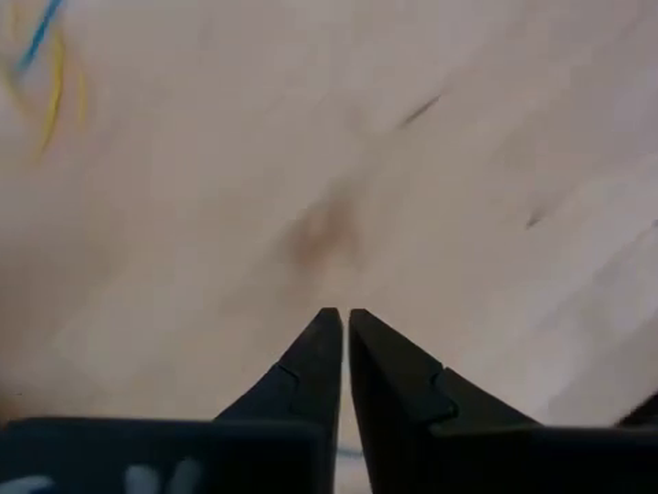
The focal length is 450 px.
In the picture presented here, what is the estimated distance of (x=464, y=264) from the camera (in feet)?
0.836

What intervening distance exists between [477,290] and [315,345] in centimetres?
19.6

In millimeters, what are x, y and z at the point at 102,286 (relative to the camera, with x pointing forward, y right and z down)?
(227, -121, 21)

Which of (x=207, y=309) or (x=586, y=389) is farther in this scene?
(x=586, y=389)

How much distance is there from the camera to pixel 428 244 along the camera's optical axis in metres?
0.249

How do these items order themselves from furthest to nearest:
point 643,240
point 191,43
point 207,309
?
point 643,240
point 207,309
point 191,43

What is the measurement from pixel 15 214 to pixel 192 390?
13.3 cm

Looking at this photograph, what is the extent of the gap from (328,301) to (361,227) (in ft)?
0.147

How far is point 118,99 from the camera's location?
211mm

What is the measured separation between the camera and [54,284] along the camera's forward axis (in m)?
0.223

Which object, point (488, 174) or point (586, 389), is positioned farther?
point (586, 389)

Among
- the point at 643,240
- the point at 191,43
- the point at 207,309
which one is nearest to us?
the point at 191,43

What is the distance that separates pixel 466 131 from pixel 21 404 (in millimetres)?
287

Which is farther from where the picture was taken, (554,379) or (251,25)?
(554,379)

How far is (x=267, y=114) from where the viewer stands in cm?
22.3

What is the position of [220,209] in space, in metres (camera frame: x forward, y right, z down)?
(0.229, -0.057, -0.020)

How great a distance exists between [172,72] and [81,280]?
0.387ft

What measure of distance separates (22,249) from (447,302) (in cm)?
23.2

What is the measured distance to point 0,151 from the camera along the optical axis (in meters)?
0.206

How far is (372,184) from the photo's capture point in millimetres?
238

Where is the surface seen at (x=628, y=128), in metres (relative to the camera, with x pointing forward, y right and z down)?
(0.253, 0.160, -0.064)

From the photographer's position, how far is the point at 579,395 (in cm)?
28.4

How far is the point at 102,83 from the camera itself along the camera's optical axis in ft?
0.682
